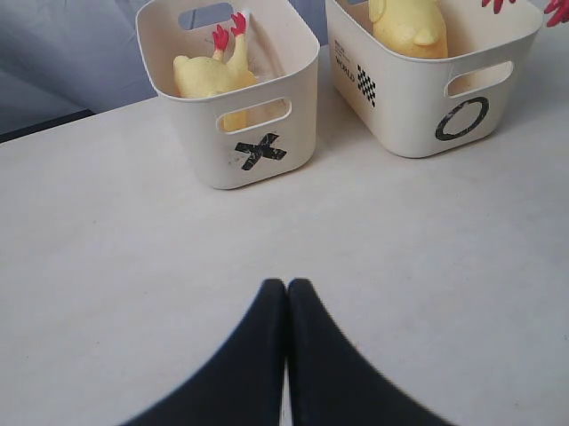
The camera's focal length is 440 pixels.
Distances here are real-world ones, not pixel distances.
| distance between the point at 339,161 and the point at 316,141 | 4.8 cm |
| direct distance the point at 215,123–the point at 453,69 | 23.8 cm |
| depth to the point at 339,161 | 54.0 cm |
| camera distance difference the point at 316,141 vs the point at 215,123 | 13.3 cm |
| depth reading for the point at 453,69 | 42.7 cm |
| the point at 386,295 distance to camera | 41.7 cm |
